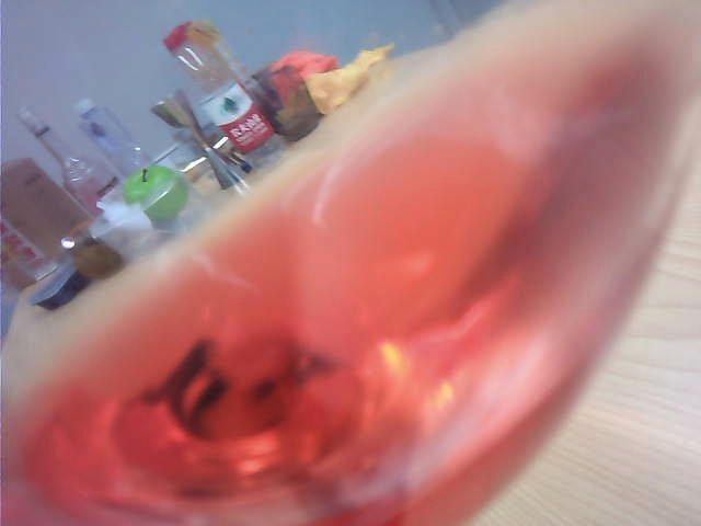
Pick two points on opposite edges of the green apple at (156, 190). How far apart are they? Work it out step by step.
True size ≈ 6.7 cm
Edge pixels: (143, 209), (172, 169)
Size in pixels = √((172 − 143)² + (209 − 169)²) = 49 px
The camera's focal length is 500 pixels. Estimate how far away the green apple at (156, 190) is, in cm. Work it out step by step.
Depth = focal length × true size ÷ size in pixels = 500 × 6.7 ÷ 49 = 68.4 cm
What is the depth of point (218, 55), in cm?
72.0
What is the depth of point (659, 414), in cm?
18.8
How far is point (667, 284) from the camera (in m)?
0.229
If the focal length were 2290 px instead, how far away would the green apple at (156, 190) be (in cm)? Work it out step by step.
Depth = focal length × true size ÷ size in pixels = 2290 × 6.7 ÷ 49 = 313.1 cm
